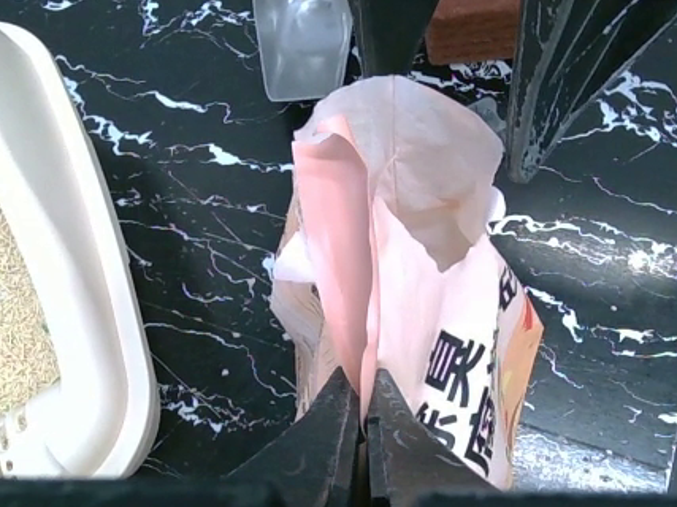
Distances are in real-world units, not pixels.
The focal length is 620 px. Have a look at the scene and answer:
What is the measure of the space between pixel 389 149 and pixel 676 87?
36.3cm

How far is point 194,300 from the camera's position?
0.445m

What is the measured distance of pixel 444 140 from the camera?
20.5 centimetres

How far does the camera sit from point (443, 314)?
7.66 inches

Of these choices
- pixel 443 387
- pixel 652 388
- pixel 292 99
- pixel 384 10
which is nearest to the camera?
pixel 443 387

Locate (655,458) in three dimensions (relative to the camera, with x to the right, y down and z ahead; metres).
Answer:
(0.193, 0.125, 0.357)

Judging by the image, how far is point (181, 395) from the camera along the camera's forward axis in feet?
1.376

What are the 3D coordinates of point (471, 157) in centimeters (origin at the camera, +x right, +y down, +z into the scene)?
(4.5, -3.2, 21.1)

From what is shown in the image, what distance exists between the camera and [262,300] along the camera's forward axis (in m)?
0.437

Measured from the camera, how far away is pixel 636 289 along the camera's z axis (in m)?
0.399

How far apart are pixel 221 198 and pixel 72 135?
4.35 inches

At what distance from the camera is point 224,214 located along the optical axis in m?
0.468

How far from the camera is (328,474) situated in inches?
3.20

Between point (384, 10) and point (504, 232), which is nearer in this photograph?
point (384, 10)

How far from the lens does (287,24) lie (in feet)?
1.704

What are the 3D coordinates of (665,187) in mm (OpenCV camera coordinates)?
(228, -46, 423)

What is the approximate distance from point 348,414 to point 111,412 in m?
0.258

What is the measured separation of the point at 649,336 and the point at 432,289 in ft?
0.892

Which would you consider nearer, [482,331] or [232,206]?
[482,331]

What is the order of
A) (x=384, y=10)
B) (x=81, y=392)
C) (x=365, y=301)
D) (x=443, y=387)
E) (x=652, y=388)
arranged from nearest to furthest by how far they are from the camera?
(x=365, y=301) < (x=443, y=387) < (x=384, y=10) < (x=81, y=392) < (x=652, y=388)

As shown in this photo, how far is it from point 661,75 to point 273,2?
1.003ft

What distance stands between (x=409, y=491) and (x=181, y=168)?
0.445 m

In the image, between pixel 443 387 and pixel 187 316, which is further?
pixel 187 316
